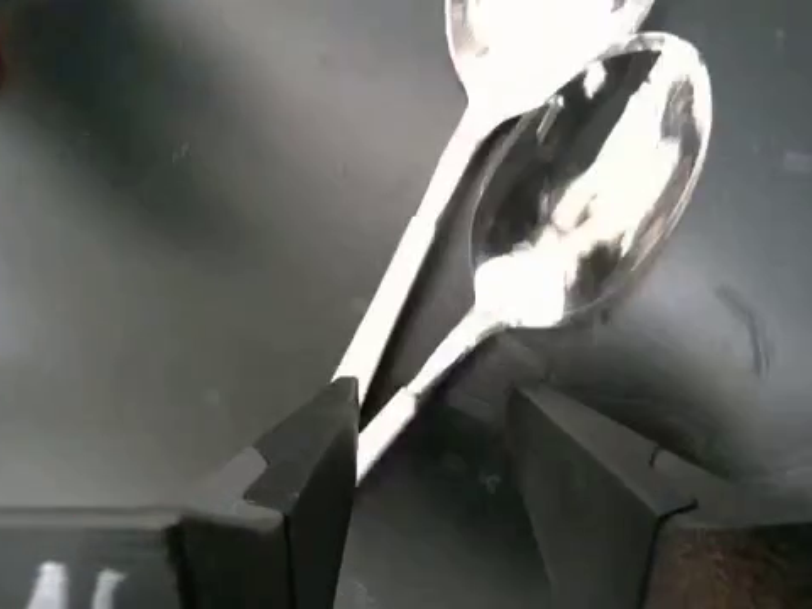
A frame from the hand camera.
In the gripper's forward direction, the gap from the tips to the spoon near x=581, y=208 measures 1.2 cm.
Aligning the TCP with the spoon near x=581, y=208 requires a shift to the right.
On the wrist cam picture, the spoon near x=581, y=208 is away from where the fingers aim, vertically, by 3.6 cm up.
